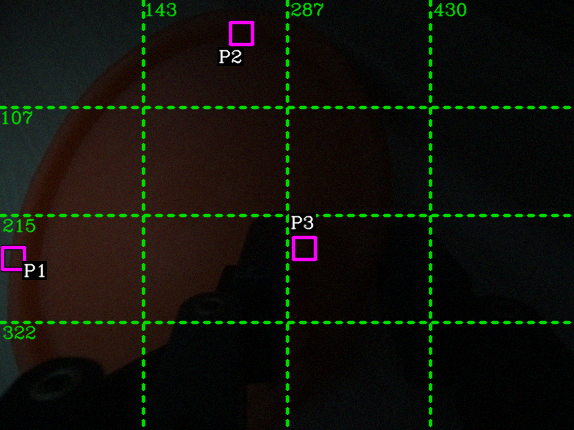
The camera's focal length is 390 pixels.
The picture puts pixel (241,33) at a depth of 12.5 centimeters.
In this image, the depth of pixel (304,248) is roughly 9.7 centimeters.
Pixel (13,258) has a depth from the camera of 14.7 centimeters.
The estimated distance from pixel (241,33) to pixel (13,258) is 11.7 centimeters.
